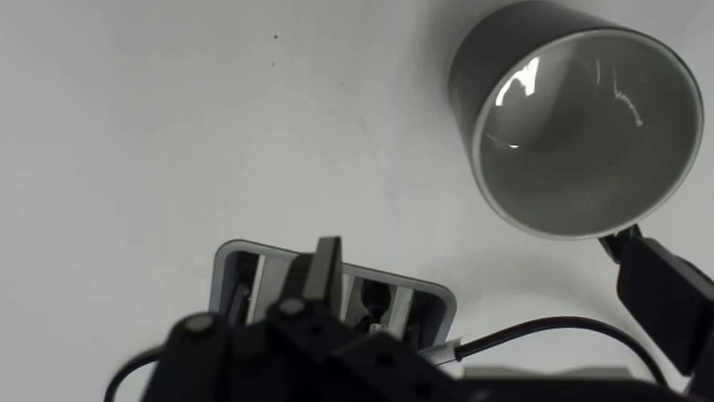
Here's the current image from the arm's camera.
> distance from camera to the mug seen at (x=580, y=131)?
24.9 cm
> What's the camera's distance to point (x=230, y=23)?
27.1 cm
> Point (x=197, y=162): more than 60 cm from the lens or not? (yes/no)
no
> Which is closer to the camera if you compare point (x=216, y=348) and point (x=555, y=108)?
point (x=216, y=348)
